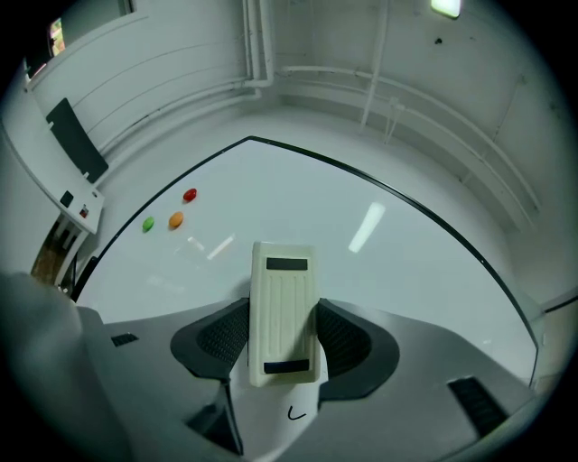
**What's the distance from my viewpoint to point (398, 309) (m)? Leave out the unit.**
0.108

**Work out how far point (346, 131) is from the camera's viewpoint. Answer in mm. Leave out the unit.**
1137

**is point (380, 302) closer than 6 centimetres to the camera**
No

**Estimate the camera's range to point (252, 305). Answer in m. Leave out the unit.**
0.084

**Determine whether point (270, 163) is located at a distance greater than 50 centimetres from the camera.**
No

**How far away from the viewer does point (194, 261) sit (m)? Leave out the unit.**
0.154

